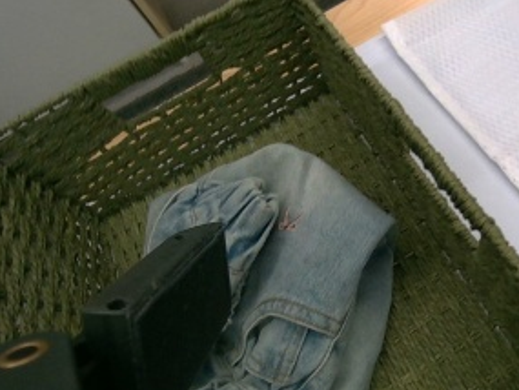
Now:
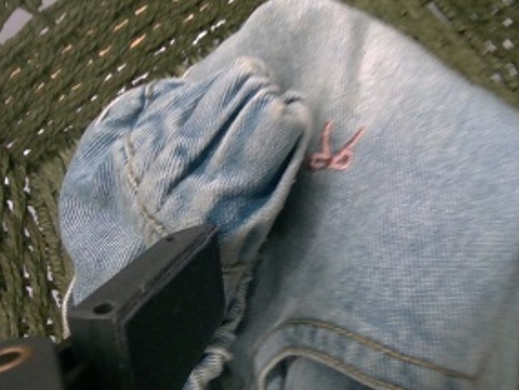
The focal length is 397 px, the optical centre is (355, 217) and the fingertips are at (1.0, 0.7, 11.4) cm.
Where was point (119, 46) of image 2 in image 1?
[171, 149]
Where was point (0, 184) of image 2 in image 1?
[85, 229]
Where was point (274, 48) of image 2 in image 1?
[265, 168]
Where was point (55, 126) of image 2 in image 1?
[121, 194]
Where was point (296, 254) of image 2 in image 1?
[268, 271]
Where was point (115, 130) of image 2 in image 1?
[183, 206]
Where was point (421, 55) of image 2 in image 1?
[334, 178]
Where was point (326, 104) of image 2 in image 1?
[288, 199]
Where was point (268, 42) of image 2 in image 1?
[262, 166]
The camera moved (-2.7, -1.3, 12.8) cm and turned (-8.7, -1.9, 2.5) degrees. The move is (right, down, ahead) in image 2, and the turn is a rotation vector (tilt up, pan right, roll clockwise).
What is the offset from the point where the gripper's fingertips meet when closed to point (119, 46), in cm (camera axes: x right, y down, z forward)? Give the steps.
Same point in image 1: (171, 149)
Lens distortion: small
With the camera's turn undone = (171, 149) rotated by (8.7, 1.9, -2.5) degrees = (176, 95)
Shift in x = 176 − 119 = 57 px
Pixels from centre = 176 − 355 = -179 px
Depth = (focal length × move right − pixels from centre × move ahead) / shift = (397 × (-2.7) − (-179) × 12.8) / 57 = (-1071.9 − (-2291.2)) / 57 = 1219.3 / 57 = 21.4 cm
Right of the camera ≈ -12.9 cm
Down from the camera ≈ -9.3 cm
Offset = (right, down, depth) − fingertips = (-12.9, -9.3, 21.4) − (1.0, 0.7, 11.4) = (-13.9, -10.0, 10.0) cm
Would closing now pinch that exact spot? no
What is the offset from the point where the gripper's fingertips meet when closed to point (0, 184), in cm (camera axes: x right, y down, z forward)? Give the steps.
Same point in image 1: (85, 229)
Lens distortion: small
With the camera's turn undone = (85, 229) rotated by (8.7, 1.9, -2.5) degrees = (102, 180)
Shift in x = 102 − 0 = 102 px
Pixels from centre = 102 − 355 = -253 px
Depth = (focal length × move right − pixels from centre × move ahead) / shift = (397 × (-2.7) − (-253) × 12.8) / 102 = (-1071.9 − (-3238.4)) / 102 = 2166.5 / 102 = 21.2 cm
Right of the camera ≈ -19.2 cm
Down from the camera ≈ -1.8 cm
Offset = (right, down, depth) − fingertips = (-19.2, -1.8, 21.2) − (1.0, 0.7, 11.4) = (-20.2, -2.5, 9.8) cm
Would closing now pinch that exact spot? no
